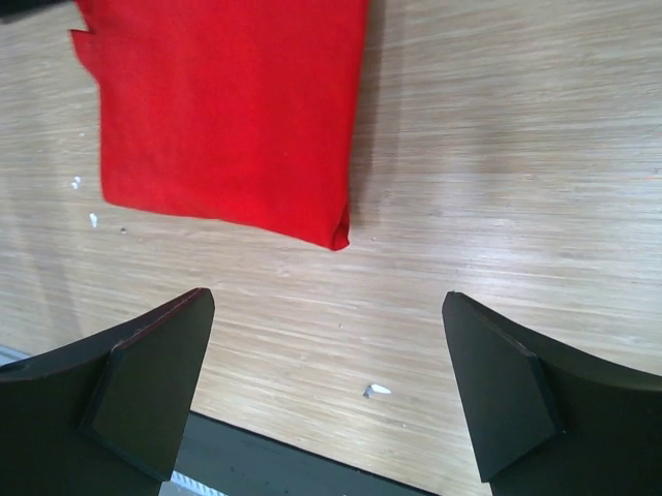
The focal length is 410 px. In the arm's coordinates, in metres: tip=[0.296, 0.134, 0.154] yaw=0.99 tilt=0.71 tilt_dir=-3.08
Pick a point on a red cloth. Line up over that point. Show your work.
Red cloth: at (229, 95)
Going straight down, the gripper lands at: (426, 215)
Error right in the image: about -0.133 m
Error up in the image: about 0.075 m
Image right, in the arm's axes = (cos(yaw), sin(yaw)) = (cos(0.99), sin(0.99)) = (0.549, 0.836)
Image up, in the arm's axes = (-sin(yaw), cos(yaw)) = (-0.836, 0.549)
Move = error right * image right + error up * image up = -0.133 * (0.549, 0.836) + 0.075 * (-0.836, 0.549) = (-0.136, -0.070) m
Target = tip + move = (0.296, 0.134) + (-0.136, -0.070) = (0.160, 0.064) m
Distance to move = sqrt((-0.136)^2 + (-0.070)^2) = 0.153 m
Lined up to begin with (within 0.02 m)? 0.153 >= 0.02, so no
